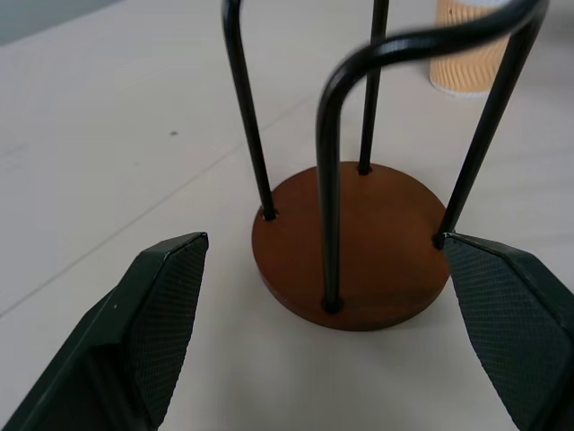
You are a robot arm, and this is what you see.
The range from the camera to pixel (397, 184) is 21cm.
The camera is separated from pixel (170, 370) by 8cm.
Pixel (330, 356) has a depth from the camera of 16cm.
As far as I can tell, pixel (321, 137) is 9cm from the camera.
The real-world distance between pixel (170, 370) and pixel (504, 326) is approximately 7cm.
Of the two, pixel (501, 73) and pixel (504, 326), the one nearest the camera is pixel (504, 326).
